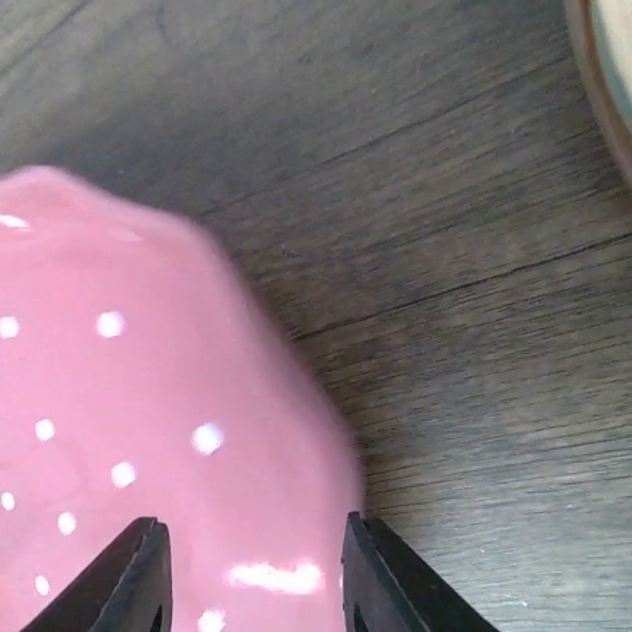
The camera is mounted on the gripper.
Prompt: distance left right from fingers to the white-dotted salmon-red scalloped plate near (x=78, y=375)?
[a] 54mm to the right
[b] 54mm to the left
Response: [b]

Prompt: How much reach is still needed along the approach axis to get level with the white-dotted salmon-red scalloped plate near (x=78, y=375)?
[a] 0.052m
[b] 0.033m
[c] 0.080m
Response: [c]

